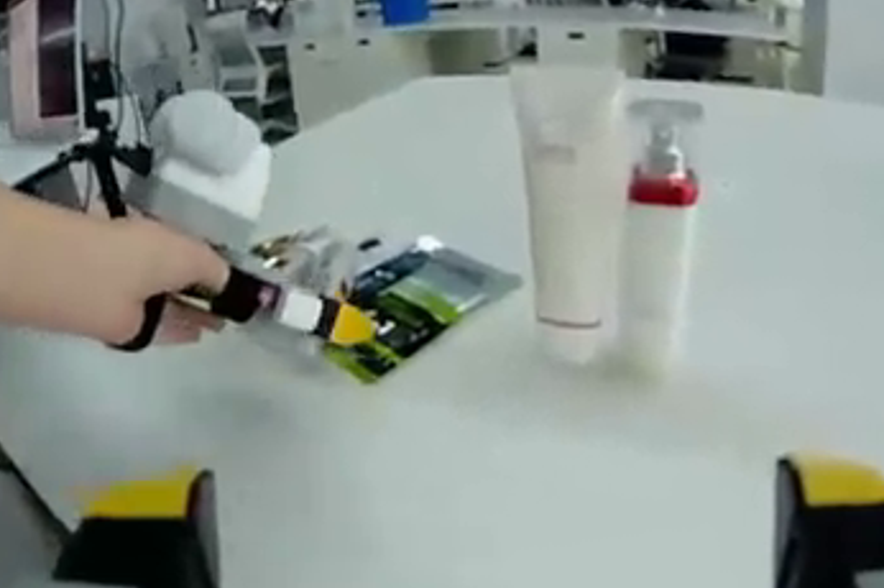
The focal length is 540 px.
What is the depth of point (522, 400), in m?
0.314
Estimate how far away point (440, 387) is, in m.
0.329
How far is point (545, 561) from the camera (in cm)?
21.3
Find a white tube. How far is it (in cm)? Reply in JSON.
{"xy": [568, 113], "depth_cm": 27.0}
